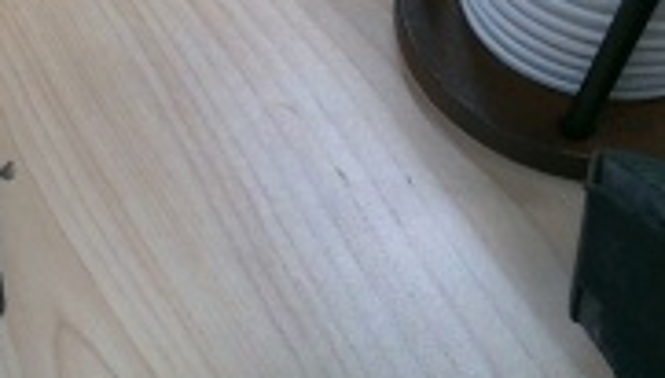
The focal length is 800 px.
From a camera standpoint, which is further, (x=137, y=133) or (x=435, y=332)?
(x=137, y=133)

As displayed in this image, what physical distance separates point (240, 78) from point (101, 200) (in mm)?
52

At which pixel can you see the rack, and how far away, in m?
(527, 108), 0.207 m

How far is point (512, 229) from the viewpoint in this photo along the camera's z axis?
0.203m

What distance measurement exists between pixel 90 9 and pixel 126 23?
14 mm

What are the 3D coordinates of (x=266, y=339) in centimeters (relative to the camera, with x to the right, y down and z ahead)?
(-1.6, 3.5, 18.9)

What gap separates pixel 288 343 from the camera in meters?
0.188

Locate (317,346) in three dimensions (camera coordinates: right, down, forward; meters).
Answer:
(-0.004, 0.036, 0.188)

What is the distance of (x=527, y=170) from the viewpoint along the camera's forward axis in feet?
0.693

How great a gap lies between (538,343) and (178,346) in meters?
0.082

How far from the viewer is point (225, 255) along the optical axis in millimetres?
199

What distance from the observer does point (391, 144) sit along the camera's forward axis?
8.44 inches

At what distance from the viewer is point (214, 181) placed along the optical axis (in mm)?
209

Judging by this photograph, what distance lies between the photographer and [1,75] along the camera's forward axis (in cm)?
22.5

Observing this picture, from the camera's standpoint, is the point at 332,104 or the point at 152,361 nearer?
the point at 152,361

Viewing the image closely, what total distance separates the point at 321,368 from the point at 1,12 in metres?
0.148

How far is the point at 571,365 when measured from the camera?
188mm
